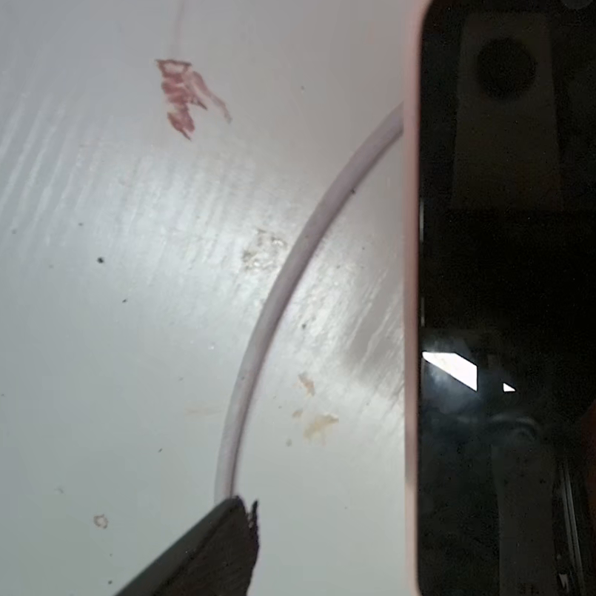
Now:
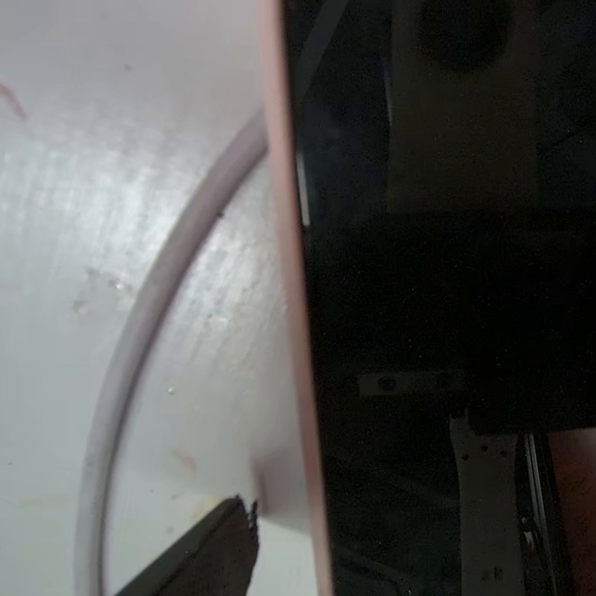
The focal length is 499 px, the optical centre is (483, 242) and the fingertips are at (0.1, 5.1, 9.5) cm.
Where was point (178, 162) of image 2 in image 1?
[327, 153]
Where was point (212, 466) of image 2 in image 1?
[325, 389]
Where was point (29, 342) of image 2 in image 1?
[209, 282]
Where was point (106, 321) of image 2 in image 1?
[265, 268]
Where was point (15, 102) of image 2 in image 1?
[226, 110]
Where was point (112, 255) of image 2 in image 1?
[276, 218]
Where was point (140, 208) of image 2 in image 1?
[299, 185]
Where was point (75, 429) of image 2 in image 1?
[232, 352]
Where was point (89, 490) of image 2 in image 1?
[237, 400]
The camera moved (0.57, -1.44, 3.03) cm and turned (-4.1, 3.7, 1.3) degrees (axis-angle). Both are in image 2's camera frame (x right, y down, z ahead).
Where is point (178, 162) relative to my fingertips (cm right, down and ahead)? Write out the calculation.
Match in image 1: (327, 153)
Lens distortion: small
Corrected for the turn = (327, 153) rotated by (4.1, -3.7, -1.3) degrees = (286, 117)
Disparity in x = 286 - 178 = 108 px
Pixels from centre = 286 - 483 = -197 px
Depth = (focal length * move right - pixels from centre * move ahead) / disparity = (499 * 0.57 - (-197) * 3.03) / 108 = (284.43 - (-596.91)) / 108 = 881.34 / 108 = 8.2 cm
Right of the camera = (x - centre x) * depth / focal length = (178 - 483) * 8.2 / 499 = -5.0 cm
Down from the camera = (y - centre y) * depth / focal length = (162 - 242) * 8.2 / 499 = -1.3 cm
Offset = (right, down, depth) - fingertips = (-5.0, -1.3, 8.2) - (0.1, 5.1, 9.5) = (-5.1, -6.4, -1.3) cm
Between the fingers? no
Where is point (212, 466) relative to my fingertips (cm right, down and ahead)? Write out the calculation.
Match in image 1: (325, 389)
Lens distortion: small
Corrected for the turn = (325, 389) rotated by (4.1, -3.7, -1.3) degrees = (295, 358)
Disparity in y = 358 - 466 = -108 px
Pixels from centre = 358 - 242 = 116 px
Depth = (focal length * move down - pixels from centre * move ahead) / disparity = (499 * (-1.44) - 116 * 3.03) / (-108) = (-718.56 - 351.48) / (-108) = -1070.04 / (-108) = 9.9 cm
Right of the camera: about -5.4 cm
Down from the camera: about 4.1 cm
Offset = (right, down, depth) - fingertips = (-5.4, 4.1, 9.9) - (0.1, 5.1, 9.5) = (-5.5, -1.0, 0.4) cm
Between the fingers? no
